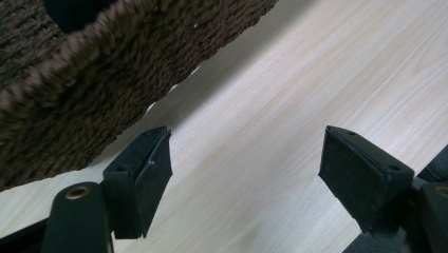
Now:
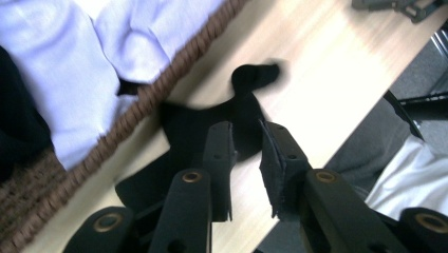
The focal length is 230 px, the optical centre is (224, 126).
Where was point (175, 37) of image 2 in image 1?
out of view
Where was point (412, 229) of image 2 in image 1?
on the gripper
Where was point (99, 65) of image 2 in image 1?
out of view
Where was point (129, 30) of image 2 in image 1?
out of view
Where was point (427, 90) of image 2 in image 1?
out of view
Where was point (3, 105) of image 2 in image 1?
out of view
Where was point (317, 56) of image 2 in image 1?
out of view
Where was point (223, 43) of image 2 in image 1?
out of view
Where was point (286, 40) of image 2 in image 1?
out of view
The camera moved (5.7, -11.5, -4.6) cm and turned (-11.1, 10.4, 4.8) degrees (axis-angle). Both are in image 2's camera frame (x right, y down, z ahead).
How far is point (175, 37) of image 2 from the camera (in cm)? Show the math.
In image 1: out of view, so can't triangulate
Depth ~ 17.3 cm
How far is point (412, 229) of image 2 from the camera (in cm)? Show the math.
In image 1: it moves with the camera, so can't triangulate
Depth ~ 5.4 cm
